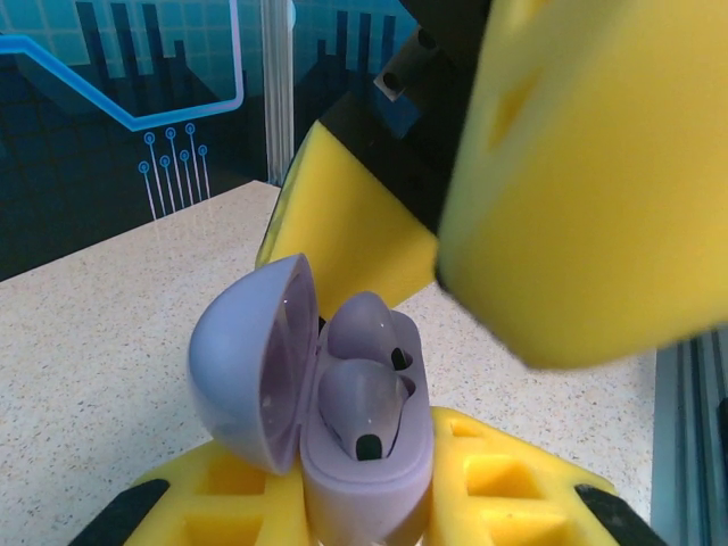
What distance separates point (170, 522) from the camera?
Answer:
Around 5.3 centimetres.
What distance separates the lilac round plastic charging case at pixel (364, 478) from the camera?
Answer:
Around 5.7 centimetres.
What distance separates point (658, 460) from the camera?
Answer:
Around 37.8 centimetres.
What distance separates point (473, 400) from the camera?
Answer:
Around 42.1 centimetres.
